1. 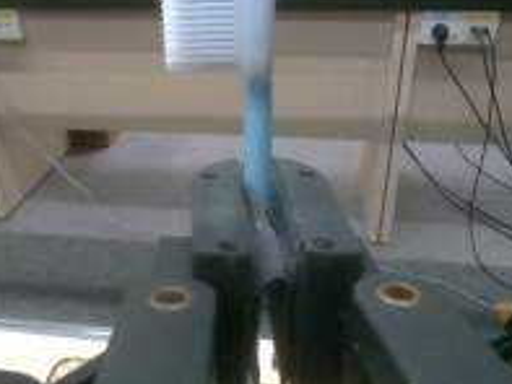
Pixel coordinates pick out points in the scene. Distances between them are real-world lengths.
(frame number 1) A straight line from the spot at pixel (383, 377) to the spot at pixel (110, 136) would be 8 ft long.
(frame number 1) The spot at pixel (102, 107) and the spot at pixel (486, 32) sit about 3 ft from each other.
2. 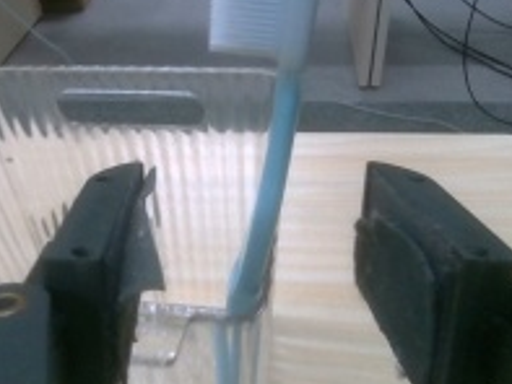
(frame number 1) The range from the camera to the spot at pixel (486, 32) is 5 ft.
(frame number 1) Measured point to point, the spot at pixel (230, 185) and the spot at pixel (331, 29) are 5 ft apart.
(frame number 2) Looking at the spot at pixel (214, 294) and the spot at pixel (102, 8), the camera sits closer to the spot at pixel (214, 294).
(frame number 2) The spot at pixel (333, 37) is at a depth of 6 ft.
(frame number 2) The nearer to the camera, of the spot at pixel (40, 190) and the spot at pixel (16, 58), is the spot at pixel (40, 190).
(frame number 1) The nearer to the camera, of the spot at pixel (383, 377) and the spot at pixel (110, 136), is the spot at pixel (383, 377).
